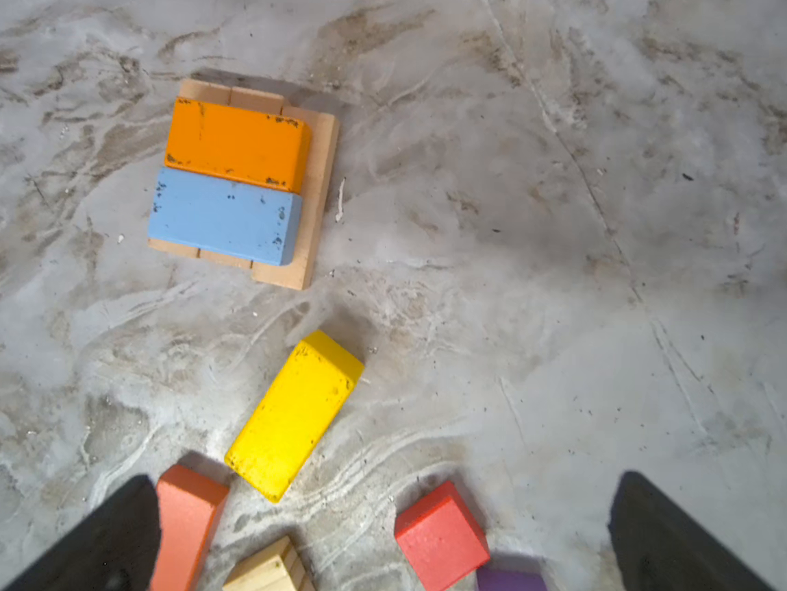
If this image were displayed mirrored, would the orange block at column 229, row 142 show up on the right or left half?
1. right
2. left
1.
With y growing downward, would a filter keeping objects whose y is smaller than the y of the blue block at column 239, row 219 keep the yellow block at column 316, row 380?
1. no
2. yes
1.
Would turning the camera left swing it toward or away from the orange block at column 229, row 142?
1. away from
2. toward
2.
